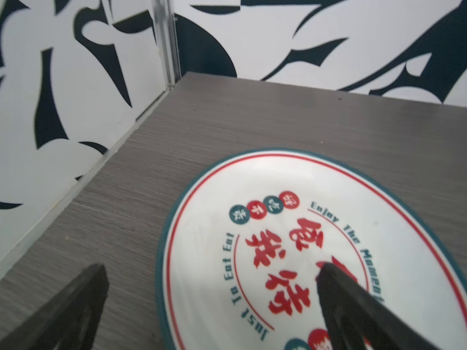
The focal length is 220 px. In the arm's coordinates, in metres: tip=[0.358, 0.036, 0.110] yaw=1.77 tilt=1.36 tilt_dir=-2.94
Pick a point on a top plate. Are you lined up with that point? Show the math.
Top plate: pixel (279, 212)
Where the gripper would land if it went straight down: (209, 322)
Error right in the image ~ 0.061 m
Error up in the image ~ 0.075 m
Image right, in the arm's axes = (cos(yaw), sin(yaw)) = (cos(1.77), sin(1.77)) = (-0.198, 0.980)
Image up, in the arm's axes = (-sin(yaw), cos(yaw)) = (-0.980, -0.198)
Move = error right * image right + error up * image up = 0.061 * (-0.198, 0.980) + 0.075 * (-0.980, -0.198) = (-0.086, 0.045) m
Target = tip + move = (0.358, 0.036) + (-0.086, 0.045) = (0.272, 0.081) m
Length of the move = sqrt((-0.086)**2 + 0.045**2) = 0.097 m
Lined up (within 0.02 m)? 0.097 >= 0.02, so no
